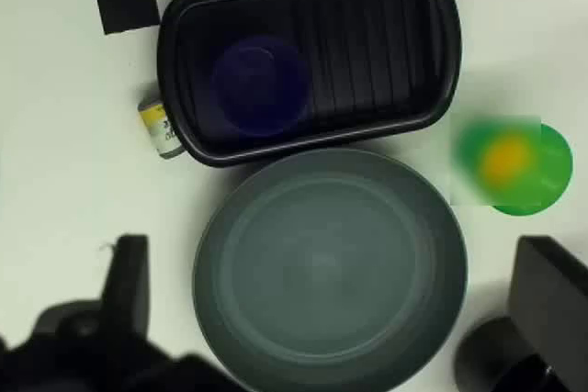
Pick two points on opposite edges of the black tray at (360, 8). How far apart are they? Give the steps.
Actual size ≈ 26.1 cm
Edges: (159, 86), (459, 29)
Apparent size = √((459 - 159)² + (86 - 29)²) = 305 px
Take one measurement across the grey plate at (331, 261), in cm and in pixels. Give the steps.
Actual size ≈ 25.3 cm
Edges: (194, 276), (466, 276)
Apparent size = 466 - 194 = 272 px
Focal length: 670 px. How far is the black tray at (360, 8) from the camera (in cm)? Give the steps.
Distance = focal length · actual size / apparent size = 670 · 26.1 / 305 = 57.3 cm
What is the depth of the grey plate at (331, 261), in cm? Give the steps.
Distance = focal length · actual size / apparent size = 670 · 25.3 / 272 = 62.3 cm
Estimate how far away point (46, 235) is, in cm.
64.3
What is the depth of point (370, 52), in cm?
59.4
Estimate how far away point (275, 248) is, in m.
0.637
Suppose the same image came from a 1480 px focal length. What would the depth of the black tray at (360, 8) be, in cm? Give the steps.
Distance = focal length · actual size / apparent size = 1480 · 26.1 / 305 = 126.6 cm
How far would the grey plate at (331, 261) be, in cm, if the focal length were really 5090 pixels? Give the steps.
Distance = focal length · actual size / apparent size = 5090 · 25.3 / 272 = 473.4 cm
